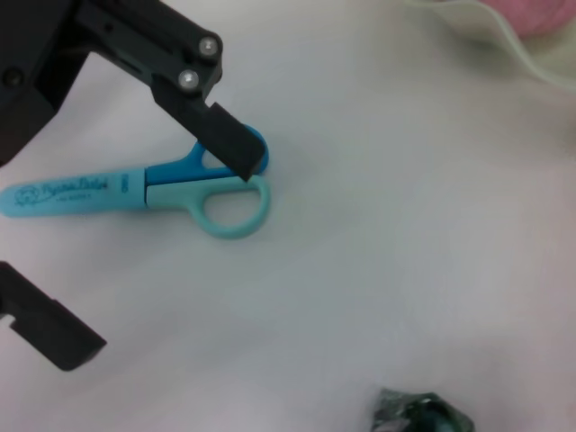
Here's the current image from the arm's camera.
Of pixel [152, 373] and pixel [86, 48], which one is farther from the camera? Pixel [152, 373]
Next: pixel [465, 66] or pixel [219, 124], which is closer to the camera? Pixel [219, 124]
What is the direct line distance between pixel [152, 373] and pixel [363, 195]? Approx. 111 millimetres
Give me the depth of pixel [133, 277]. Approx. 228 millimetres
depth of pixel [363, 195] Approx. 231 millimetres
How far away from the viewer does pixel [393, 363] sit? Approx. 206 millimetres
